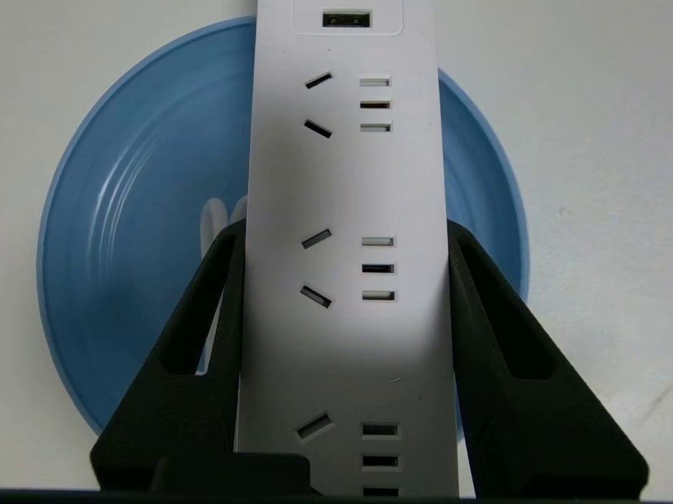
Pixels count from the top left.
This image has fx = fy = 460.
Depth estimate for point 70,234, please. In centimetres, please. Use a full sentence.

In this image, the depth of point 70,234 is roughly 20.2cm.

How far from the camera would you say point 63,300 is? In centimetres, please. Use a full sentence.

From the lens, point 63,300 is about 19.7cm away.

From the camera, how far is point 229,54? In centimetres, please. Use a full sentence.

The scene depth at point 229,54 is 21.2cm.

Give the 3D distance separating point 78,308 and point 634,73. In centimetres, please. Use a full sentence.

The Euclidean distance from point 78,308 to point 634,73 measures 26.2cm.

